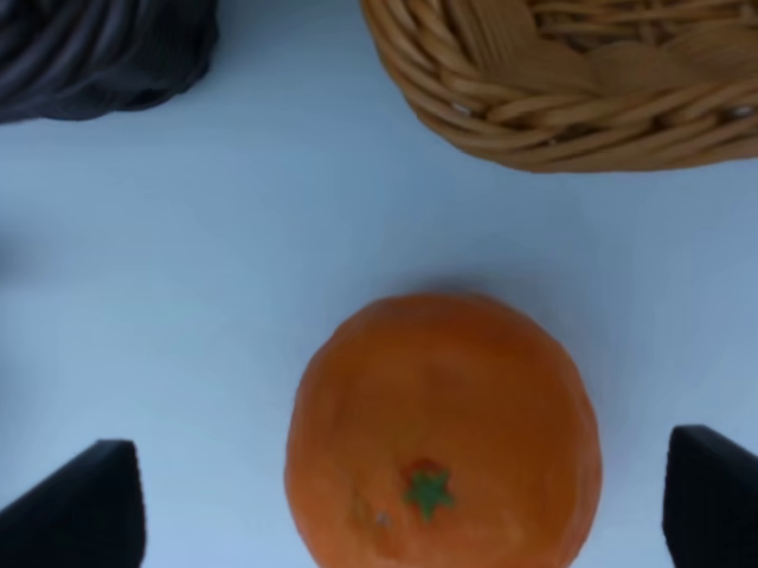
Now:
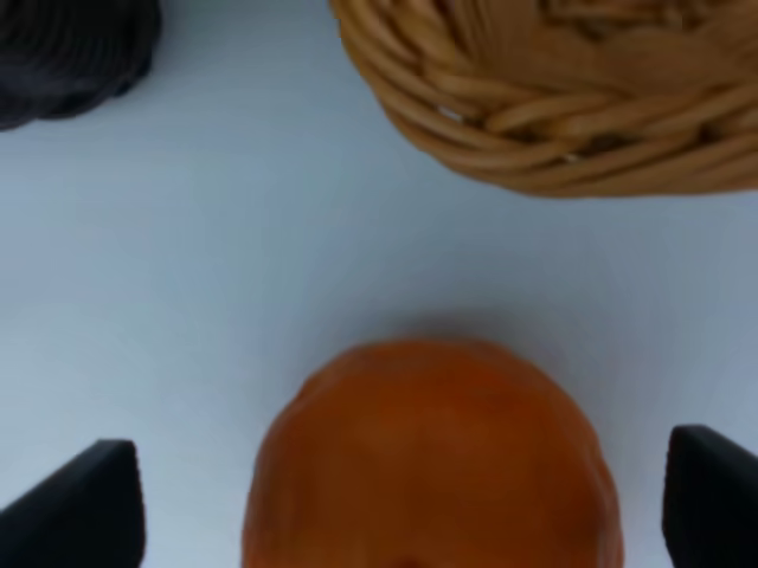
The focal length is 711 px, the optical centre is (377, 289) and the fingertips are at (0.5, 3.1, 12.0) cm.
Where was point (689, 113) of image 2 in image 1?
[646, 107]
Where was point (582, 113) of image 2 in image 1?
[560, 107]
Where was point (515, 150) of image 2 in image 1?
[509, 135]
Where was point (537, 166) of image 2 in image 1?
[525, 147]
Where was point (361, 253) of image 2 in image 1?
[384, 226]
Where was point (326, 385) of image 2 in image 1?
[354, 328]
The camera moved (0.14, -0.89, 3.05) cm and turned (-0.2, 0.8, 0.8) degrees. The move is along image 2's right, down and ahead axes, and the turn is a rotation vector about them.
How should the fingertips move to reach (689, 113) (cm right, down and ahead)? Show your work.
Same point in image 1: (646, 107)
Lens distortion: small
Without the rotation = (646, 107) rotated by (0.2, -0.8, -0.8) degrees = (632, 102)
Shift in x = 632 - 689 = -57 px
Pixels from centre = 632 - 377 = 255 px
Depth = (focal length * move right - pixels from centre * move ahead) / shift = (711 * 0.14 - 255 * 3.05) / (-57) = (99.54 - 777.75) / (-57) = -678.21 / (-57) = 11.9 cm
Right of the camera = (x - centre x) * depth / focal length = (689 - 377) * 11.9 / 711 = 5.2 cm
Down from the camera = (y - centre y) * depth / focal length = (113 - 289) * 11.9 / 711 = -2.9 cm
From the fingertips = (right, down, depth) - fingertips = (5.2, -2.9, 11.9) - (0.5, 3.1, 12.0) = (4.7, -6.0, -0.1) cm
If I closed now, would that point be between the fingertips? no
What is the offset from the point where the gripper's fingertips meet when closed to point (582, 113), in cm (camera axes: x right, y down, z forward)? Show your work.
Same point in image 1: (560, 107)
Lens distortion: small
Without the rotation = (560, 107) rotated by (0.2, -0.8, -0.8) degrees = (547, 103)
Shift in x = 547 - 582 = -35 px
Pixels from centre = 547 - 377 = 170 px
Depth = (focal length * move right - pixels from centre * move ahead) / shift = (711 * 0.14 - 170 * 3.05) / (-35) = (99.54 - 518.5) / (-35) = -418.96 / (-35) = 12.0 cm
Right of the camera = (x - centre x) * depth / focal length = (582 - 377) * 12.0 / 711 = 3.5 cm
Down from the camera = (y - centre y) * depth / focal length = (113 - 289) * 12.0 / 711 = -3.0 cm
From the fingertips = (right, down, depth) - fingertips = (3.5, -3.0, 12.0) - (0.5, 3.1, 12.0) = (3.0, -6.1, 0.0) cm
If I closed now, would that point be between the fingertips? no
